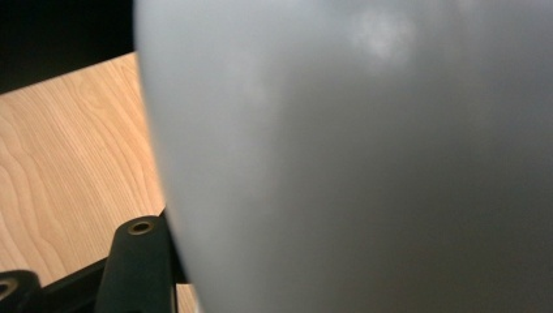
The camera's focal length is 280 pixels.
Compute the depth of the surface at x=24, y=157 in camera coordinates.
33.5 centimeters.

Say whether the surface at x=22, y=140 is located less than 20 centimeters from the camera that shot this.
Nope.

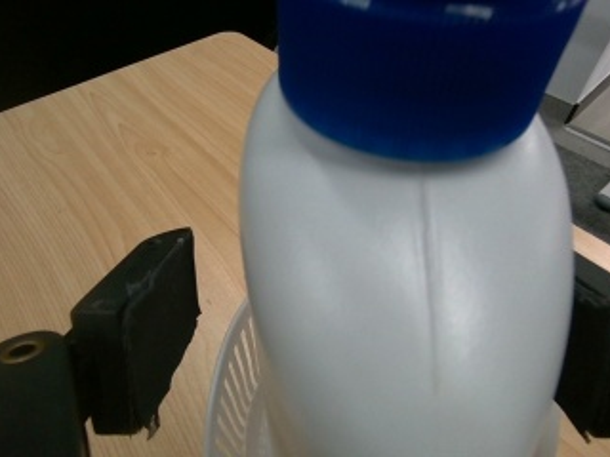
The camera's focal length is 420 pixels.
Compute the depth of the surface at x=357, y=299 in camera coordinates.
4.2 centimeters.

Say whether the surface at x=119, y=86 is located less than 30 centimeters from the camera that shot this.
Nope.

